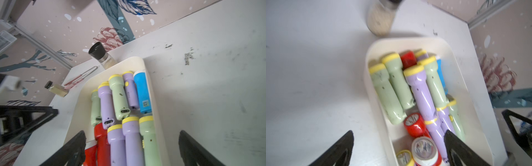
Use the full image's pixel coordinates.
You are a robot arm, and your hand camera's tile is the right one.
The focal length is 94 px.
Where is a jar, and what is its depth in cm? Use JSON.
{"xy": [379, 21], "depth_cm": 21.3}
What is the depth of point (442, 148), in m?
0.229
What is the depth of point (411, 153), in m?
0.190
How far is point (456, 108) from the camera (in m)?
0.281
